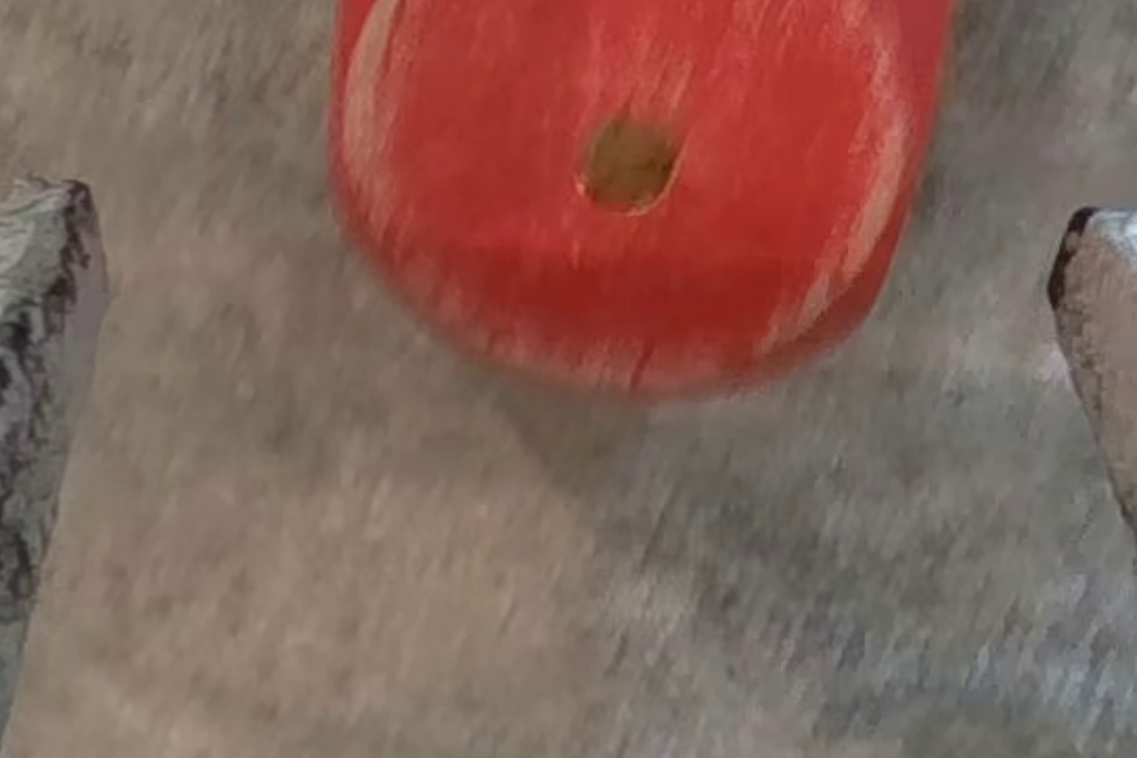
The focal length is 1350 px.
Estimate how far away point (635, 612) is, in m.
0.205
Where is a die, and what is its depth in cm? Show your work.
Location: (643, 78)
Edge pixels: (334, 40), (930, 131)
Size in pixels = √((930 − 334)² + (131 − 40)²) = 603 px
Real size ≈ 5.4 cm
Distance = focal length × real size ÷ size in pixels = 1350 × 5.4 ÷ 603 = 12.1 cm
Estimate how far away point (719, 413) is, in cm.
18.9
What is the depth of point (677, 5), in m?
0.116
